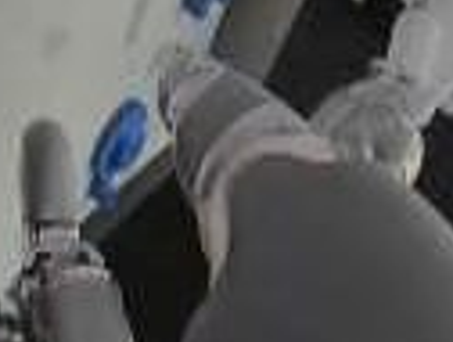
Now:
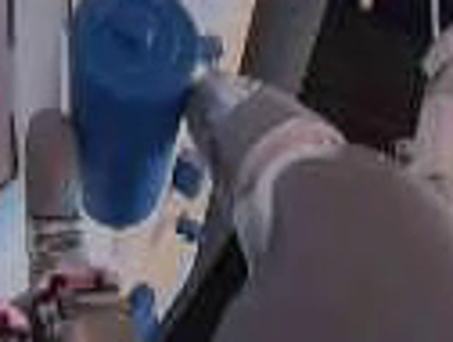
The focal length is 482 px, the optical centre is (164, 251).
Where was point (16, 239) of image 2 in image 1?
out of view
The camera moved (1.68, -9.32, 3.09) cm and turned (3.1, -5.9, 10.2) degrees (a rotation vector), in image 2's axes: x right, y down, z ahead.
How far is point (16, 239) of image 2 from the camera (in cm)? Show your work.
Match in image 1: out of view, so can't triangulate
Depth by eye ≈ 17.9 cm
